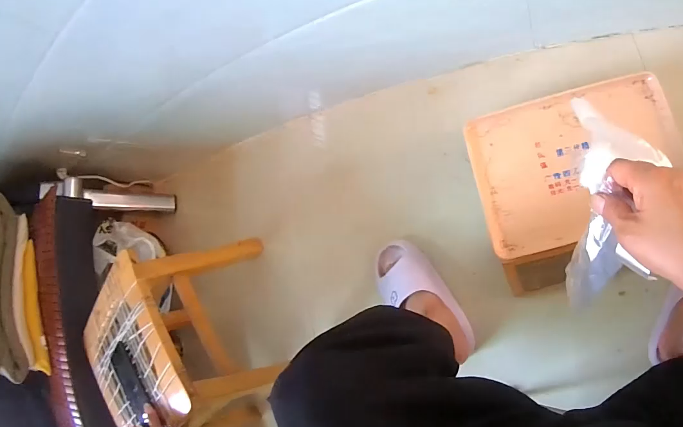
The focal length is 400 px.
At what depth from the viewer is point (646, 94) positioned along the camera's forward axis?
0.457 m

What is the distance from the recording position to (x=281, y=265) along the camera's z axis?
93.3 centimetres

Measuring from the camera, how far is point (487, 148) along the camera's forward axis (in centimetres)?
58.6

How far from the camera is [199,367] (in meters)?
1.061

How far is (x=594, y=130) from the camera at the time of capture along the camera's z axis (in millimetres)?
298

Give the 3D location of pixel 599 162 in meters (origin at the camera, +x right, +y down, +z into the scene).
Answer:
(0.212, -0.045, 0.279)

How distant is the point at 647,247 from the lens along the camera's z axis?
0.683ft

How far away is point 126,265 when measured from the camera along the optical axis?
619mm

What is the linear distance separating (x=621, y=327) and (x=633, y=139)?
0.447m

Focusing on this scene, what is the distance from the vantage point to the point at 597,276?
29.6 cm

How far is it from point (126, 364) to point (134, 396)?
0.058 metres

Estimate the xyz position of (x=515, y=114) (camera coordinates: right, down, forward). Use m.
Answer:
(0.267, -0.160, 0.568)

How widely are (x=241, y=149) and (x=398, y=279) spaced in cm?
55.8

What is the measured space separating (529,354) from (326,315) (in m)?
0.432

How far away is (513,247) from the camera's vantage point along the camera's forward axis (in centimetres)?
55.2

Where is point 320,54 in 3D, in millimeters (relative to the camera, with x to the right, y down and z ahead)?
(-50, -277, 668)
